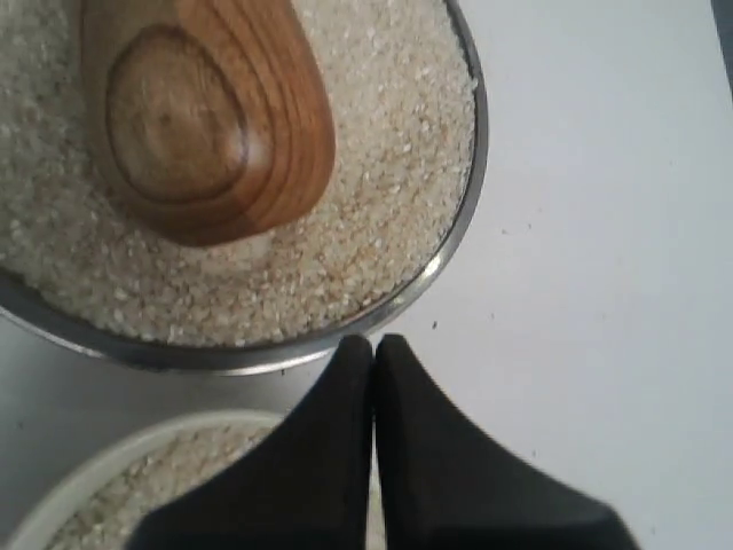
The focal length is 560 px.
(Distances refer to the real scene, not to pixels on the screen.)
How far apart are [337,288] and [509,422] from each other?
11.1 centimetres

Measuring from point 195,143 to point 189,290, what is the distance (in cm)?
6.2

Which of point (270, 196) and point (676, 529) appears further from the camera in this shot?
point (676, 529)

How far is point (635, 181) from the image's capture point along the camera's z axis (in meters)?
0.331

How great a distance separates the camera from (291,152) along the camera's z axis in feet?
0.548

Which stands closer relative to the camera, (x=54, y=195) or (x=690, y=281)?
(x=54, y=195)

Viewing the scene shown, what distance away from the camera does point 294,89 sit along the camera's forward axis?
6.58 inches

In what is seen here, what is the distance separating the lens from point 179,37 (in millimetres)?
151

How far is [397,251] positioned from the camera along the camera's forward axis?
8.88 inches

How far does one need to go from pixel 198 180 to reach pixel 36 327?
0.229 ft

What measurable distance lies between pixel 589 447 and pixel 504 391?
0.054m

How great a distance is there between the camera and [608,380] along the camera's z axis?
11.44 inches

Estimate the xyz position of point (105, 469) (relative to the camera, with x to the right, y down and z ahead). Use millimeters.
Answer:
(-74, 62, 162)

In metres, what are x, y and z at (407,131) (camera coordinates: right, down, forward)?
(0.017, -0.052, 0.243)

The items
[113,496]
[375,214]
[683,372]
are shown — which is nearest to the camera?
[113,496]

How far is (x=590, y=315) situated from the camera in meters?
0.296

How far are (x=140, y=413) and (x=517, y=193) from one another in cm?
20.4

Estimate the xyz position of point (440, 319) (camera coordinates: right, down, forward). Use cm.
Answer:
(3.4, 3.1, 26.2)

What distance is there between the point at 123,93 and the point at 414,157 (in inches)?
4.79

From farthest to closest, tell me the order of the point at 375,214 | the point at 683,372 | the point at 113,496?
the point at 683,372 → the point at 375,214 → the point at 113,496

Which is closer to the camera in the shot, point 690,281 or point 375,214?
point 375,214

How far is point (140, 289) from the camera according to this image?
19.0 cm

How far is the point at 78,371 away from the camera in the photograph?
20.2 cm
